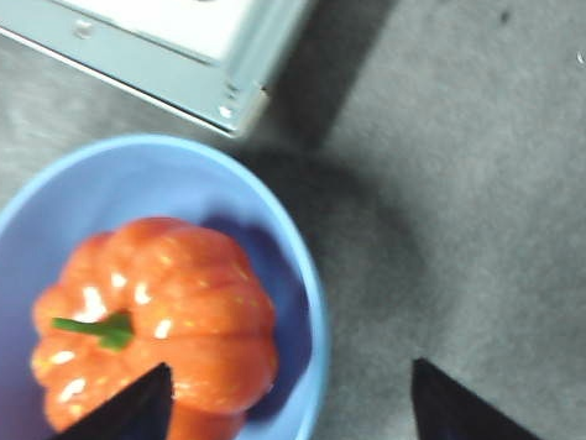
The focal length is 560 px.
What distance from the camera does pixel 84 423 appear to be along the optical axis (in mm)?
92

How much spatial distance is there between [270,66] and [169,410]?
0.116 metres

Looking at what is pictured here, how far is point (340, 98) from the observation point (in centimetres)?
22.2

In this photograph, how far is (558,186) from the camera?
0.187 meters

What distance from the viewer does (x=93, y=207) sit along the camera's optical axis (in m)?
0.215

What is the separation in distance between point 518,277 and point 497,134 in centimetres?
5.1

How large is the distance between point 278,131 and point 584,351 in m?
0.135

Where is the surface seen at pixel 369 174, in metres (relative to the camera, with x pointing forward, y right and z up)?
(0.211, 0.029, 0.017)

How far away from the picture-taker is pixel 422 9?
0.711 ft

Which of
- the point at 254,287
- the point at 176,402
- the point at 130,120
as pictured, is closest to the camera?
the point at 176,402

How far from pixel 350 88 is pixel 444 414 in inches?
5.94

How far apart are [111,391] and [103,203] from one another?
78 mm

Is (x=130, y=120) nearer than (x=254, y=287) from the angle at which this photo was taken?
No

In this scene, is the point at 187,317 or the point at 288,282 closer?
the point at 187,317

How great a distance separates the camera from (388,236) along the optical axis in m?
0.204

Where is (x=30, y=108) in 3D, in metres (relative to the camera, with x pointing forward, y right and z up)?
(0.280, -0.130, 0.055)

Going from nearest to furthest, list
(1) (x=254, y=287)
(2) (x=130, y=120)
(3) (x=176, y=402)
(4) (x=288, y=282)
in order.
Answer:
(3) (x=176, y=402)
(1) (x=254, y=287)
(4) (x=288, y=282)
(2) (x=130, y=120)

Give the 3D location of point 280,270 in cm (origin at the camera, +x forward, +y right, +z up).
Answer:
(20.8, -0.5, -1.9)

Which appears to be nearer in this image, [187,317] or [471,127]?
[187,317]

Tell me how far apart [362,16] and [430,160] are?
2.61 inches

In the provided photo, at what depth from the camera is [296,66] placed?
232 millimetres

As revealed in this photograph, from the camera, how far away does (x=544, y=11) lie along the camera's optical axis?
0.200 m

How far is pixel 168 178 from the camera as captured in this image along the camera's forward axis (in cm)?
21.1
